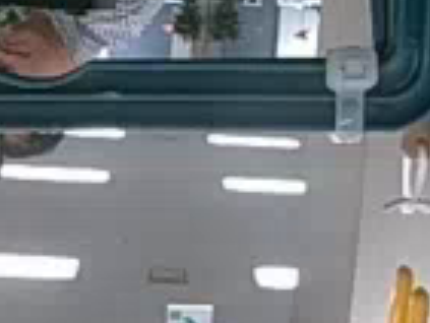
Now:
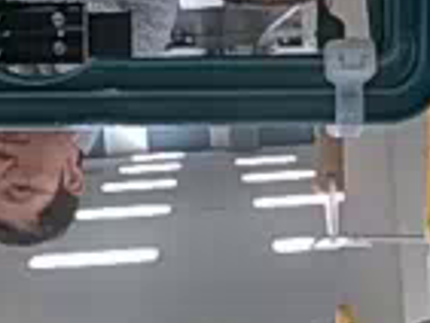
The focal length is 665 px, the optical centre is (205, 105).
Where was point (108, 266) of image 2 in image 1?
[61, 183]
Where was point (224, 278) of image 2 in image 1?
[174, 209]
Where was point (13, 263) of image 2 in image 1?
out of view
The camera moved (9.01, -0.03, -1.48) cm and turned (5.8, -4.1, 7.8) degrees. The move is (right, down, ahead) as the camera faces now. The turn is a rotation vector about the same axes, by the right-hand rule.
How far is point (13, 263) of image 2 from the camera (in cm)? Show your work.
In image 1: out of view, so can't triangulate
Depth by eye ≈ 356.6 cm
